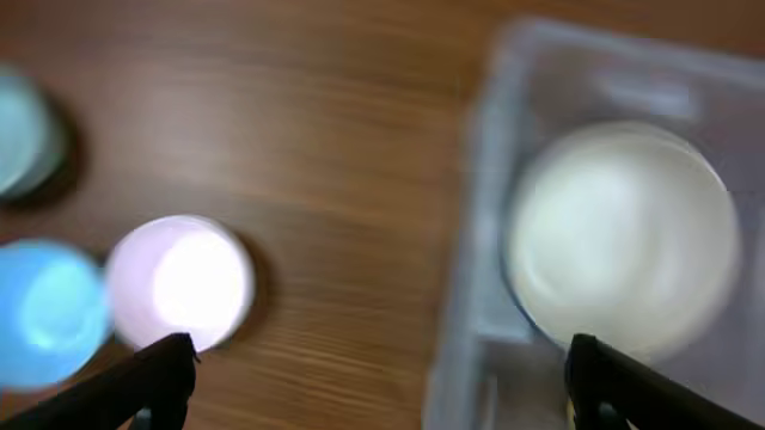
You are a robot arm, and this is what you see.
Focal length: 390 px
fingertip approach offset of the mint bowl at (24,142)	28.1cm
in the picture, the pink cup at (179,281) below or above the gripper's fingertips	Above
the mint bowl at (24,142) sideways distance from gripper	Left 33.6cm
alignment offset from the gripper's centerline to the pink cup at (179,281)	Left 19.7cm and down 14.8cm
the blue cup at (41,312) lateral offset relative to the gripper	Left 32.3cm
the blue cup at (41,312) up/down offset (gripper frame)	Down 16.9cm
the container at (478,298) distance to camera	40.0cm
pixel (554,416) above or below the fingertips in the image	Below
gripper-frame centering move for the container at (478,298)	Right 9.8cm and down 18.0cm
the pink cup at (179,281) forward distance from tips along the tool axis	23.5cm
